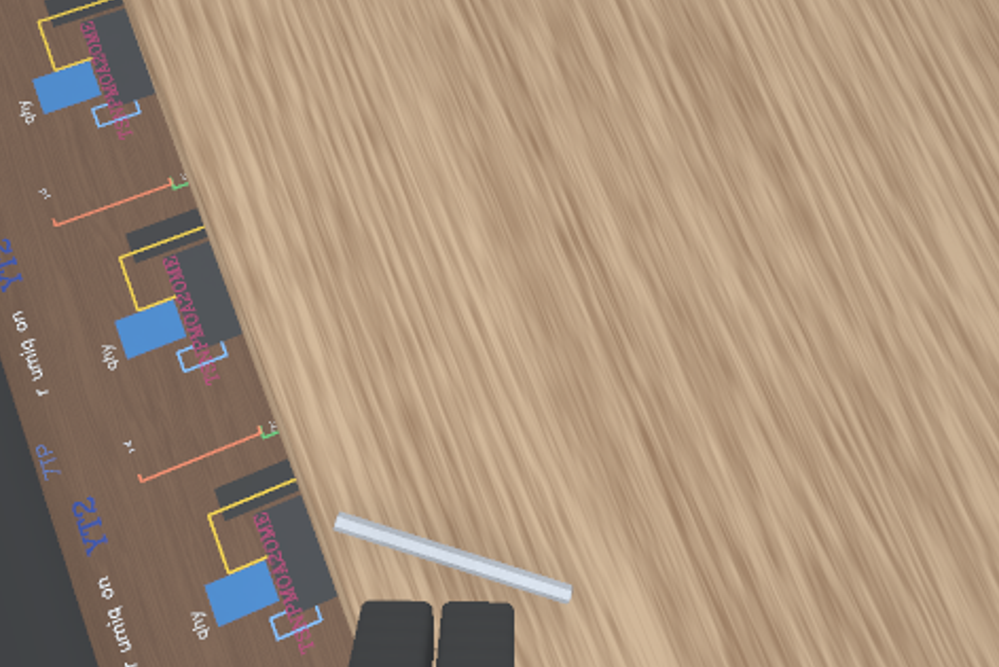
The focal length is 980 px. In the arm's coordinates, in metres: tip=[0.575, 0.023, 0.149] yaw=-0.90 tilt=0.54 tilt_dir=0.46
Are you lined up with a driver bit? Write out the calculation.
Driver bit: pixel (453, 557)
Going straight down, the gripper lands at: (421, 549)
Error right in the picture ≈ 0.007 m
Error up in the picture ≈ -0.001 m
Picture right, in the arm's axes = (cos(yaw), sin(yaw)) = (cos(-0.90), sin(-0.90)) = (0.622, -0.783)
Picture up, in the arm's axes = (-sin(yaw), cos(yaw)) = (0.783, 0.622)
Move = error right × picture right + error up × picture up = 0.007 × (0.622, -0.783) + (-0.001) × (0.783, 0.622) = (0.004, -0.006) m
Target = tip + move = (0.575, 0.023) + (0.004, -0.006) = (0.579, 0.017) m
Length of the move = √(0.004² + (-0.006)²) = 0.007 m
Lined up (within 0.02 m)? 0.007 < 0.02, so yes
